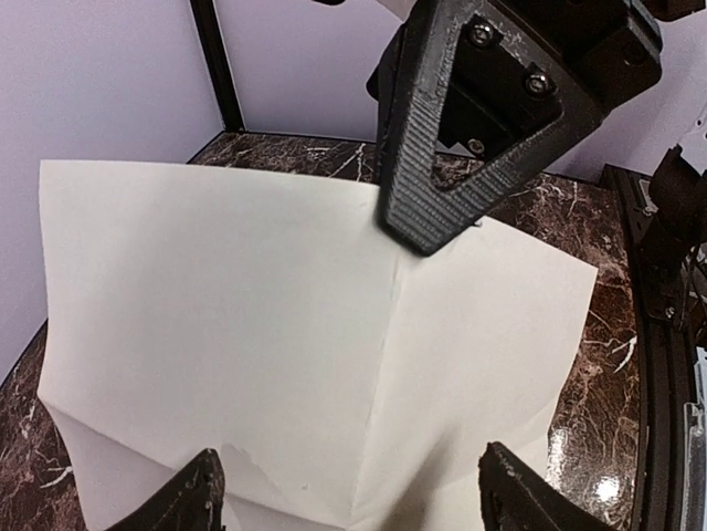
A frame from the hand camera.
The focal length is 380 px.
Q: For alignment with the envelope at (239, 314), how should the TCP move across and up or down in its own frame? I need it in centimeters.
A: left 2.8 cm; up 4.0 cm
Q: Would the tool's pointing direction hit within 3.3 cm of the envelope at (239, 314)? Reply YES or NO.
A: NO
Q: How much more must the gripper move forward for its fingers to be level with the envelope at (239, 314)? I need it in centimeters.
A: 1.5 cm
